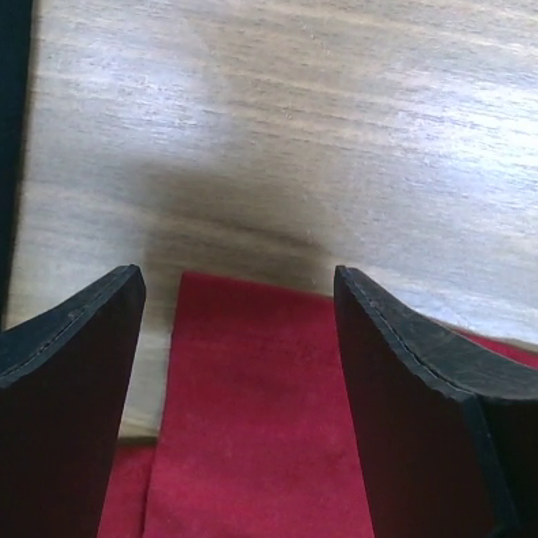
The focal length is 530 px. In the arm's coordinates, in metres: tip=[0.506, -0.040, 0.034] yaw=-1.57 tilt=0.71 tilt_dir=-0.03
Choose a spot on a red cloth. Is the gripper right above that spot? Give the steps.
Red cloth: at (256, 452)
Where the gripper would land: (238, 264)
Offset right in the picture ≈ 0.005 m
Offset up in the picture ≈ -0.063 m
Picture right, in the arm's axes = (cos(yaw), sin(yaw)) = (cos(-1.57), sin(-1.57)) = (0.001, -1.000)
Picture up, in the arm's axes = (-sin(yaw), cos(yaw)) = (1.000, 0.001)
Move = offset right × picture right + offset up × picture up = 0.005 × (0.001, -1.000) + (-0.063) × (1.000, 0.001) = (-0.063, -0.005) m
Target = tip + move = (0.506, -0.040) + (-0.063, -0.005) = (0.443, -0.045) m
Length of the move = √((-0.063)² + (-0.005)²) = 0.063 m
Lined up (within 0.02 m)? 0.063 ≥ 0.02, so no
